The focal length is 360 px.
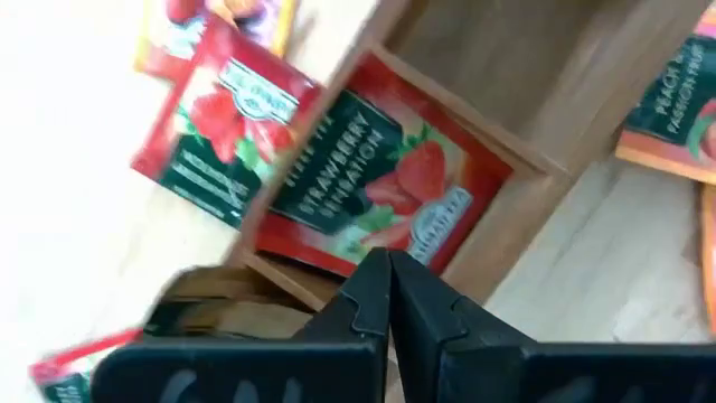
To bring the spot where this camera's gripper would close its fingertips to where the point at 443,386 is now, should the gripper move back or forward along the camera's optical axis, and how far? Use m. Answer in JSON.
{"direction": "back", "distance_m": 0.050}

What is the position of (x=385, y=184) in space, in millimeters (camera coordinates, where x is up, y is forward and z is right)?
(7, 118, 8)

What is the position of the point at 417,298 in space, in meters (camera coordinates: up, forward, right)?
(-0.019, 0.074, 0.012)

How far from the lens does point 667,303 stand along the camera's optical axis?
0.155 meters

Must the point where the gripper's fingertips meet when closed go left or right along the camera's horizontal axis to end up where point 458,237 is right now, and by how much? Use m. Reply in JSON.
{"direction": "right", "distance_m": 0.025}

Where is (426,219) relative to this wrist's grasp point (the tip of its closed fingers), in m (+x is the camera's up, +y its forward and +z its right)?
(0.014, 0.016, 0.013)

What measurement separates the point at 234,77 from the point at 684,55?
17.8 centimetres

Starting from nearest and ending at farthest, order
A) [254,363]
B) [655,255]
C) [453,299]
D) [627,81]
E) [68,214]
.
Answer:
[254,363]
[453,299]
[627,81]
[655,255]
[68,214]

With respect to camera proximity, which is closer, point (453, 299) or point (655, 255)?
point (453, 299)

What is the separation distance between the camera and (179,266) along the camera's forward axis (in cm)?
17.6

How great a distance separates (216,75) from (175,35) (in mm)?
28

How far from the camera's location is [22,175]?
0.178 metres

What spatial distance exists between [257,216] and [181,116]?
0.076 m

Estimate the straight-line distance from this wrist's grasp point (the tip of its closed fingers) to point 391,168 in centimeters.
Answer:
3.2

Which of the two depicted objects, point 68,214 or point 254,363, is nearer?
point 254,363

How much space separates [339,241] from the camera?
0.121 meters

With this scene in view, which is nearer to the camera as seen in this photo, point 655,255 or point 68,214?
point 655,255

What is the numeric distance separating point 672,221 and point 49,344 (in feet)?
0.999

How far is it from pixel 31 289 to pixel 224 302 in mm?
153

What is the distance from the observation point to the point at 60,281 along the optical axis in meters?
0.183

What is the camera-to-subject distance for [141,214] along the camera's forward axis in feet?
0.571

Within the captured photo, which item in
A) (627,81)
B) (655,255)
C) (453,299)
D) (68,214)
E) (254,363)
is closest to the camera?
(254,363)

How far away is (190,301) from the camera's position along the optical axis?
10.5cm

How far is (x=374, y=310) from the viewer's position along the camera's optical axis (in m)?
0.067

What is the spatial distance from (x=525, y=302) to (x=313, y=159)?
0.117 meters

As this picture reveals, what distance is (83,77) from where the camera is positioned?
16.8 cm

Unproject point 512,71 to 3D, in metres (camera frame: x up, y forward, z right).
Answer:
(0.054, 0.144, 0.061)
